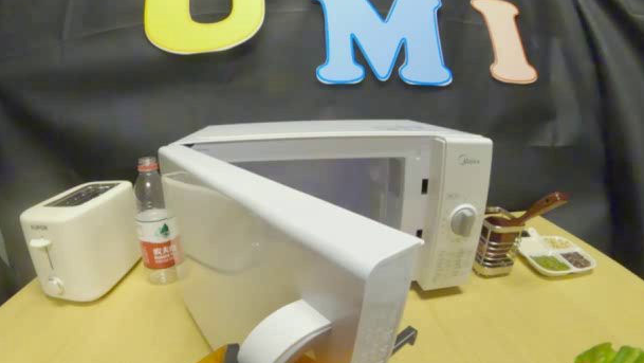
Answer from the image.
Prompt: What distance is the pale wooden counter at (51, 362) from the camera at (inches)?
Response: Close to 10.7 inches.

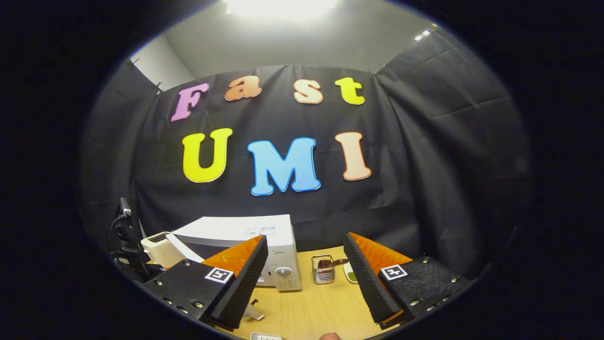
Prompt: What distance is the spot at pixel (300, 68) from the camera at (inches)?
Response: Close to 33.2 inches.

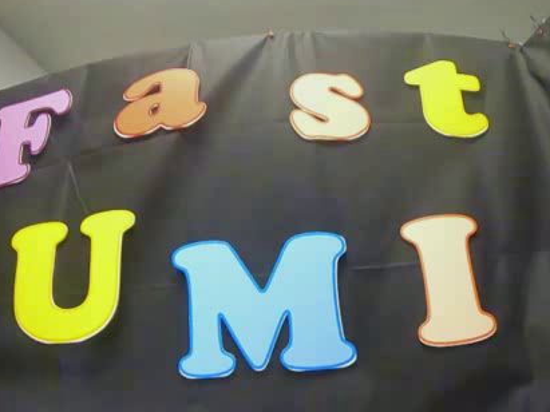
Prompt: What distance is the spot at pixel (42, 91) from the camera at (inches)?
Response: Close to 42.9 inches.

